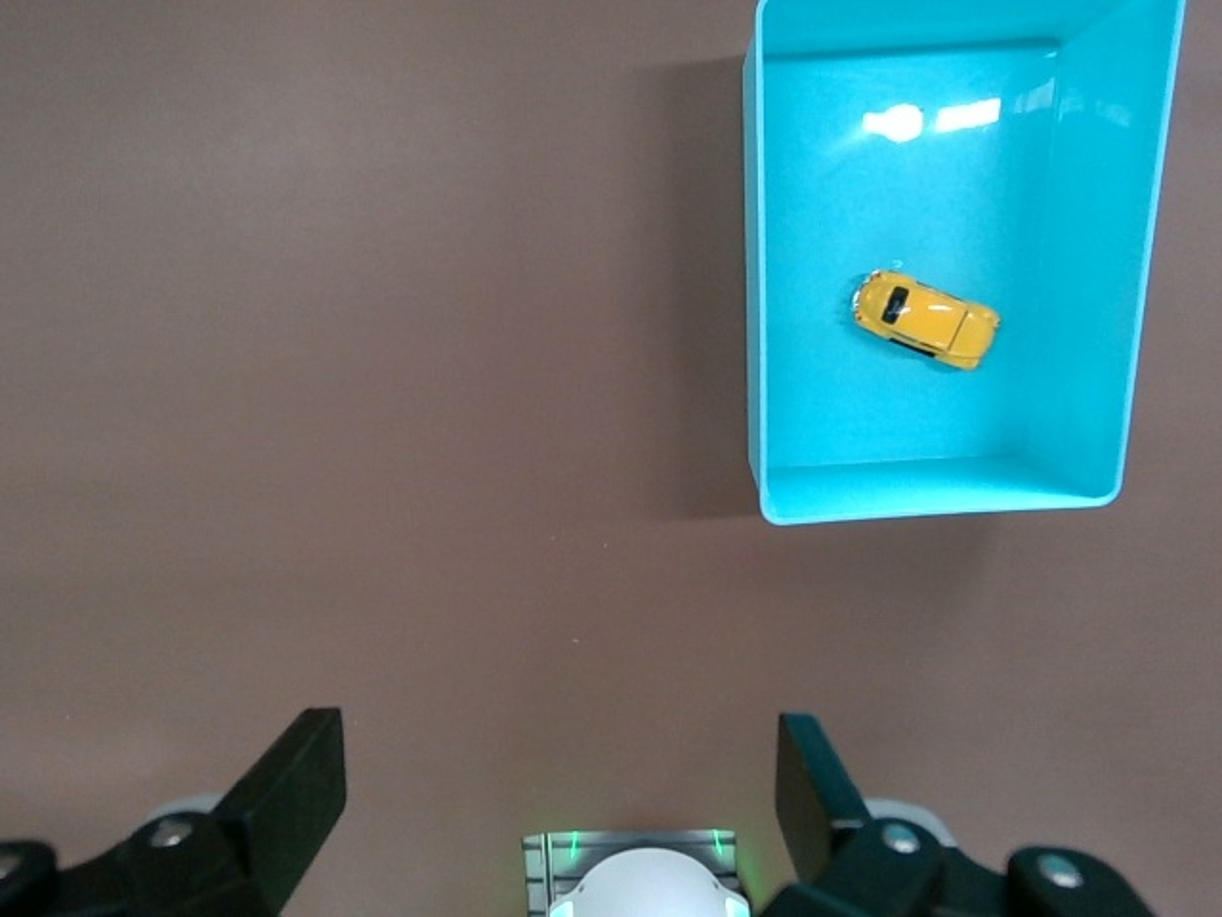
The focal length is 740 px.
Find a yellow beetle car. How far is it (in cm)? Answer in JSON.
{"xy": [951, 329], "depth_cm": 52.9}
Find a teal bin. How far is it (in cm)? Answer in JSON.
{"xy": [969, 144], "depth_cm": 52.9}
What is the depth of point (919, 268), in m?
0.552
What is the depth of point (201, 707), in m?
0.647
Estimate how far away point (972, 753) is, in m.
0.660
